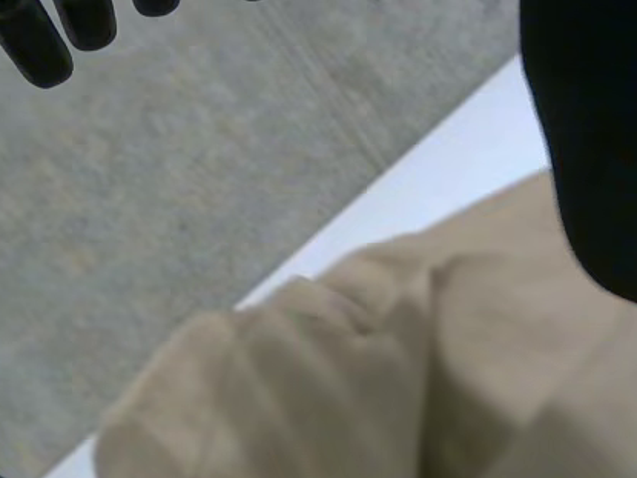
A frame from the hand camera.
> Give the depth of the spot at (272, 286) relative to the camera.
I'd say 63.4 centimetres.
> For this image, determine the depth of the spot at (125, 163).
The spot at (125, 163) sits about 57.0 centimetres away.
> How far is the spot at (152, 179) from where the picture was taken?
Its depth is about 58.3 centimetres.
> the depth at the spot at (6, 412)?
The depth is 56.6 centimetres.
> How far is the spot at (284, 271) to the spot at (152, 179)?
Just about 16.9 centimetres.
